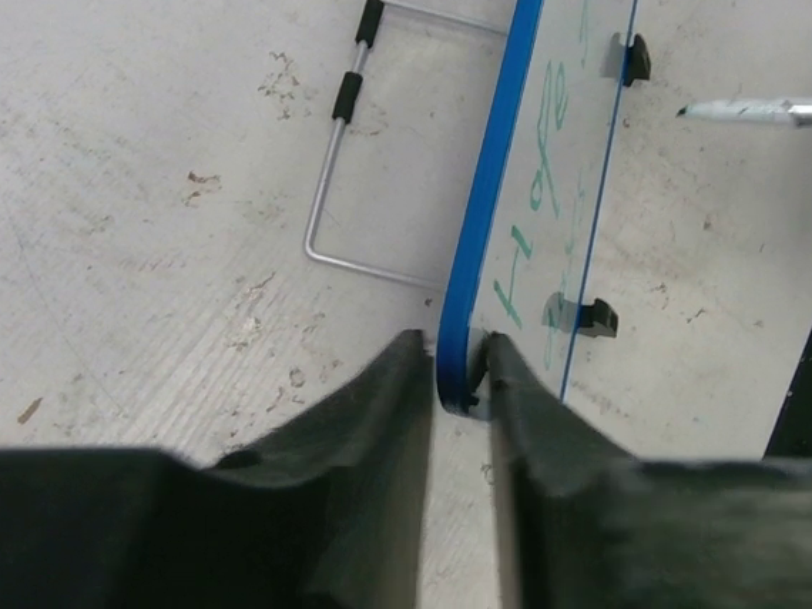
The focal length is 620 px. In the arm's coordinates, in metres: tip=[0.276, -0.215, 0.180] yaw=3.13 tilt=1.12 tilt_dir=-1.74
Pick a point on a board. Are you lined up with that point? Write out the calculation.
Board: at (519, 267)
Going straight down, the gripper lands at: (455, 344)
Gap right in the image ≈ 0.015 m
Gap up in the image ≈ 0.019 m
Image right, in the arm's axes = (cos(yaw), sin(yaw)) = (cos(3.13), sin(3.13)) = (-1.000, 0.012)
Image up, in the arm's axes = (-sin(yaw), cos(yaw)) = (-0.012, -1.000)
Move = gap right × image right + gap up × image up = 0.015 × (-1.000, 0.012) + 0.019 × (-0.012, -1.000) = (-0.015, -0.019) m
Target = tip + move = (0.276, -0.215) + (-0.015, -0.019) = (0.261, -0.234) m
Length of the move = √((-0.015)² + (-0.019)²) = 0.024 m
Lined up (within 0.02 m)? 0.024 ≥ 0.02, so no
